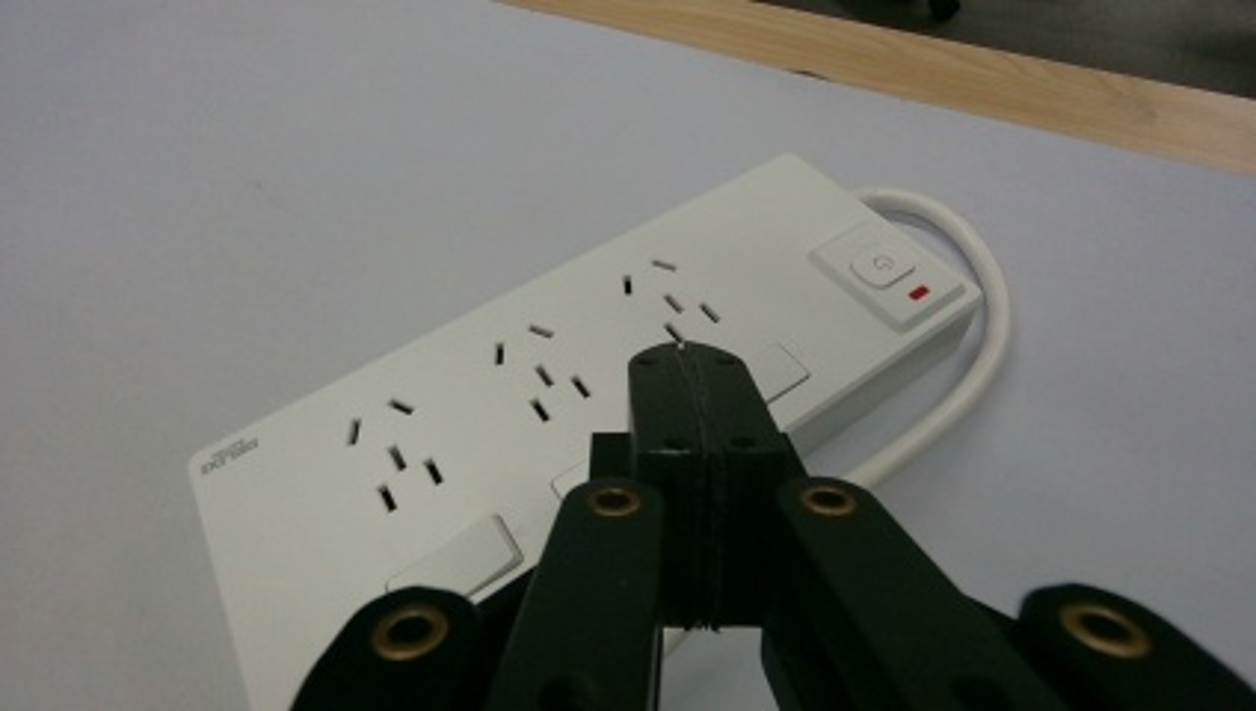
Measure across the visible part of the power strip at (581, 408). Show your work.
Physical span: about 21.1 cm
Endpoints: (219, 588), (915, 244)
Span in the image = sqrt((915 - 219)^2 + (588 - 244)^2) = 776 px
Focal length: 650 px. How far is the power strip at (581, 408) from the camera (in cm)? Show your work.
Distance = focal length * physical span / span in the image = 650 * 21.1 / 776 = 17.7 cm
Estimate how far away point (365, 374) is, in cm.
18.4
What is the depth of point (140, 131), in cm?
31.2
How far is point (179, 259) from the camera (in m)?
0.255
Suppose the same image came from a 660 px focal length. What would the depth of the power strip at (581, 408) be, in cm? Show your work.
Distance = focal length * physical span / span in the image = 660 * 21.1 / 776 = 17.9 cm
